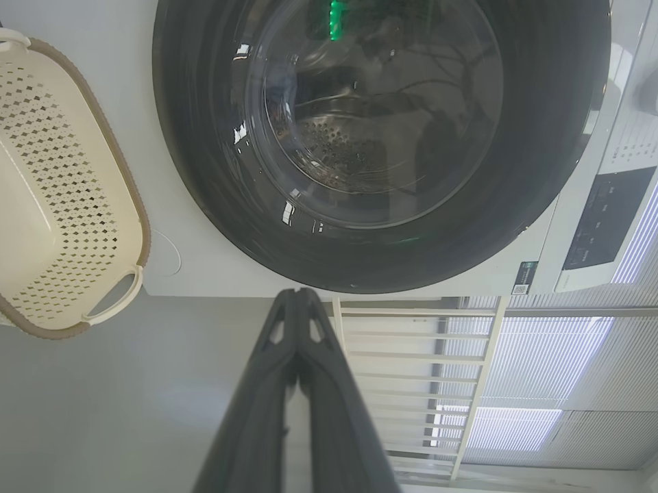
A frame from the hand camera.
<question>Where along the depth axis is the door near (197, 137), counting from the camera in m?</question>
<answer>~0.38 meters</answer>
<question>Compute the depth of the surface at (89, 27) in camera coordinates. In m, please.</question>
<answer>~0.35 meters</answer>
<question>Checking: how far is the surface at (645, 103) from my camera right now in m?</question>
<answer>~0.37 meters</answer>
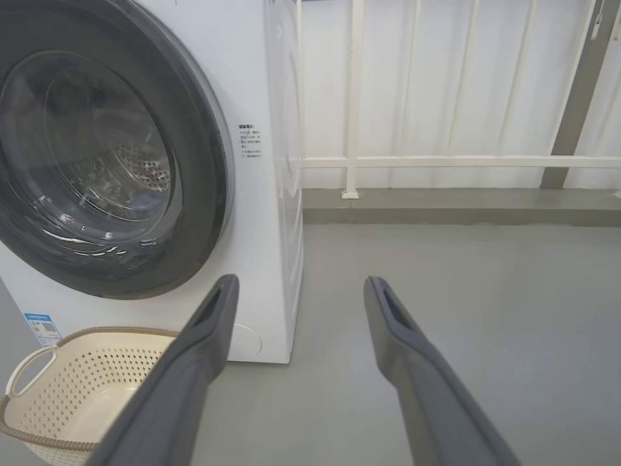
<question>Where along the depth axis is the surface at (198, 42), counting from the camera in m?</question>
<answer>~0.39 meters</answer>
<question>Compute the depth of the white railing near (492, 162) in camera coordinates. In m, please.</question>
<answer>~1.27 meters</answer>
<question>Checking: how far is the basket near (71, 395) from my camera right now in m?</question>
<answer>~0.55 meters</answer>
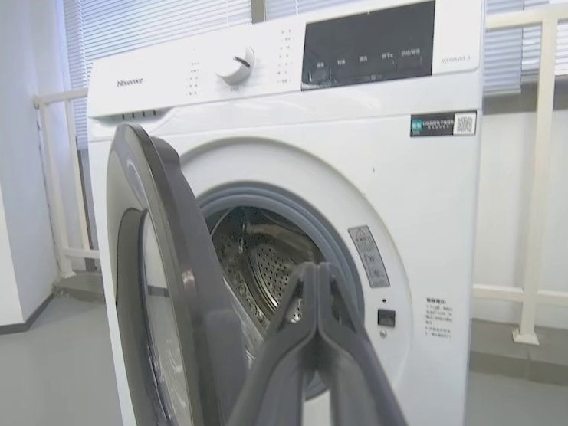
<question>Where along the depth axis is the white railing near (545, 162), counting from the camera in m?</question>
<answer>~0.98 meters</answer>
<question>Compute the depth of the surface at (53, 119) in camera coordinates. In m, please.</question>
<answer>~1.77 meters</answer>
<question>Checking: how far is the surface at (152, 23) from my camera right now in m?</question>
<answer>~1.59 meters</answer>
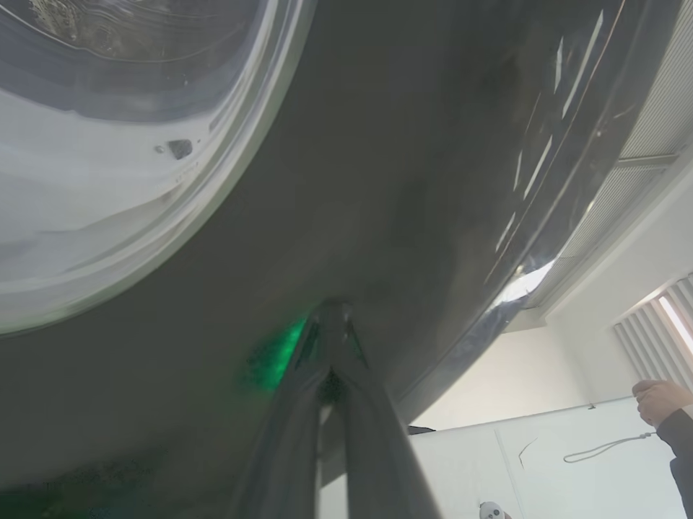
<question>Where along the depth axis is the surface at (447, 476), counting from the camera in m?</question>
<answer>~1.12 meters</answer>
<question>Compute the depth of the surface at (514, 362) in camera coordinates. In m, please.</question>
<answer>~2.07 meters</answer>
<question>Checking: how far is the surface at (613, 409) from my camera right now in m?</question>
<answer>~1.21 meters</answer>
